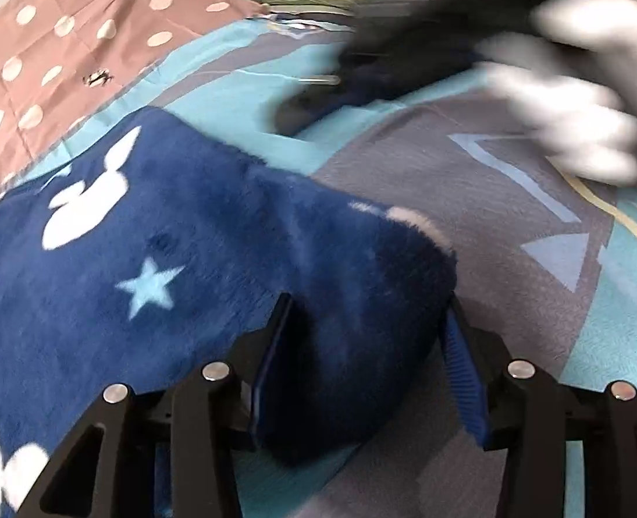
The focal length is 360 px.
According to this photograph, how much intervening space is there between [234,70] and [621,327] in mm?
468

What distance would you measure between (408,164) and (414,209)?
0.042 m

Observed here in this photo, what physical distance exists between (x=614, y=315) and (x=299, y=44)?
20.53 inches

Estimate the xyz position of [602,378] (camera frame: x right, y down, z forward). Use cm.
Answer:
(10.9, 5.3, 10.4)

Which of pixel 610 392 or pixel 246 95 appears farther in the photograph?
pixel 246 95

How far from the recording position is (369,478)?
11.0 cm

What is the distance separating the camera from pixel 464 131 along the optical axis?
0.747 feet

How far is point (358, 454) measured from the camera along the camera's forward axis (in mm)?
116

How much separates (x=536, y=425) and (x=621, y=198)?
0.182 metres

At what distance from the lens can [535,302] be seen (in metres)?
0.135

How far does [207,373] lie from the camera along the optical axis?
8.1cm

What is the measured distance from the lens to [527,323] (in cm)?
13.0

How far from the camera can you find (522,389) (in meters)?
0.066

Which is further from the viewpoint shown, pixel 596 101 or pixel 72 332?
pixel 72 332

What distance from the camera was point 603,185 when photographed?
0.540 feet

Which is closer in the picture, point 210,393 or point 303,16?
point 210,393

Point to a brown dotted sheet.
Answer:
[55,55]

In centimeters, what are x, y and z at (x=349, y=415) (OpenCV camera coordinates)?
(0.9, 5.2, 11.0)
